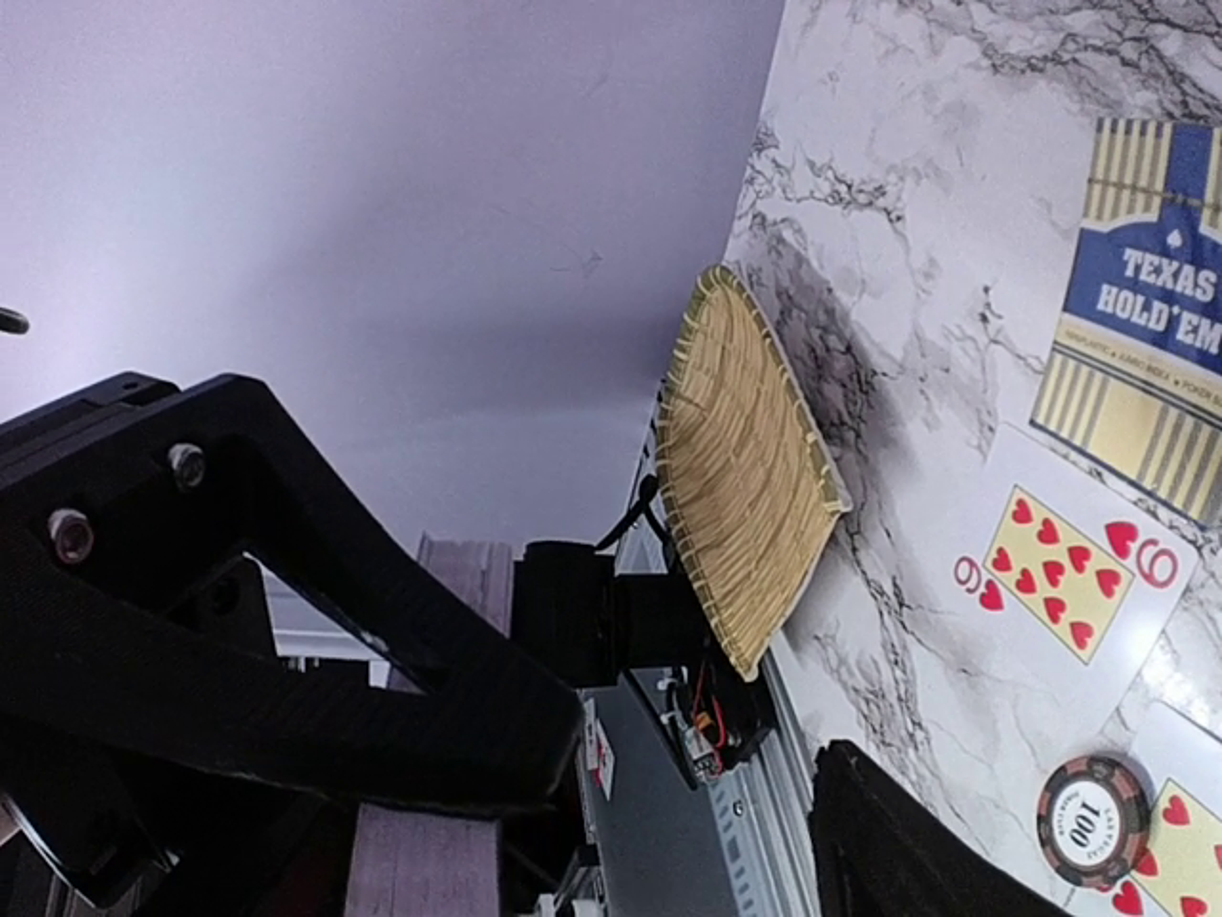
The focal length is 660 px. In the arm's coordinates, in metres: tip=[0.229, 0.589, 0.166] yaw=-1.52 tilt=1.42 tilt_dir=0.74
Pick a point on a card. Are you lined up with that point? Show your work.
Card: pixel (1066, 577)
Spot straight below the gripper: (602, 787)
Offset right in the picture: about -0.022 m, after correcting for the viewing angle (in raw pixels, the point is right of the landing spot)
Offset up in the picture: about 0.038 m
Picture right, in the arm's axes = (cos(yaw), sin(yaw)) = (cos(-1.52), sin(-1.52)) = (0.051, -0.999)
Picture up, in the arm's axes = (-sin(yaw), cos(yaw)) = (0.999, 0.051)
Move = offset right * picture right + offset up * picture up = -0.022 * (0.051, -0.999) + 0.038 * (0.999, 0.051) = (0.037, 0.024) m
New position = tip + move = (0.229, 0.589) + (0.037, 0.024) = (0.266, 0.613) m
Distance to move = sqrt(0.037^2 + 0.024^2) = 0.044 m
Lined up (within 0.02 m)? 0.044 >= 0.02, so no
